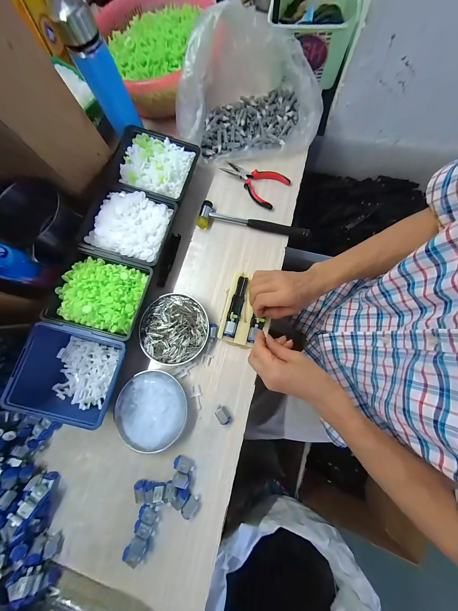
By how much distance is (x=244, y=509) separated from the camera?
20.41 inches

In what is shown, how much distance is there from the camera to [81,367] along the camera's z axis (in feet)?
1.299

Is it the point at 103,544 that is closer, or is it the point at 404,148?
the point at 103,544

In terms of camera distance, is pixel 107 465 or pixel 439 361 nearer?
pixel 439 361

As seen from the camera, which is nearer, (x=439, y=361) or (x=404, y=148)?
(x=439, y=361)

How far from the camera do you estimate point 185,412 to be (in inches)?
14.40

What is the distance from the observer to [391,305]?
0.302 meters

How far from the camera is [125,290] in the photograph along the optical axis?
0.384m

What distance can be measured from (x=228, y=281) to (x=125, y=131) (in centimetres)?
39.3

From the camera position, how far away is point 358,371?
1.143ft

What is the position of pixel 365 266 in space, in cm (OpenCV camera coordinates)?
(22.6, -6.5, 33.7)

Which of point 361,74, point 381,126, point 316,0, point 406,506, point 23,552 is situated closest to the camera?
point 406,506

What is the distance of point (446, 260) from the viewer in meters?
0.230

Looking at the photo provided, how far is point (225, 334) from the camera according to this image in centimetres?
37.6

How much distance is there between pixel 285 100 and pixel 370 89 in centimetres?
18.3

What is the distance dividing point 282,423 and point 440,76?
833 mm

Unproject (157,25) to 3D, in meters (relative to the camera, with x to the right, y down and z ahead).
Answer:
(-0.163, -0.637, 0.464)

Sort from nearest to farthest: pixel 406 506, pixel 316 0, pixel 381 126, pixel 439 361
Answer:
pixel 439 361, pixel 406 506, pixel 381 126, pixel 316 0

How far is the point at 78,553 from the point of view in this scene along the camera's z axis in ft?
1.108

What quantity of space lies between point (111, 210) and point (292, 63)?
1.546 ft

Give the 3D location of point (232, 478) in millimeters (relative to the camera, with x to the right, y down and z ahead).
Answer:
(6, 290, 341)

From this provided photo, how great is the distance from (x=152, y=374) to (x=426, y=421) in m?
0.388

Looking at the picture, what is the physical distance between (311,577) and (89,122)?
1074mm
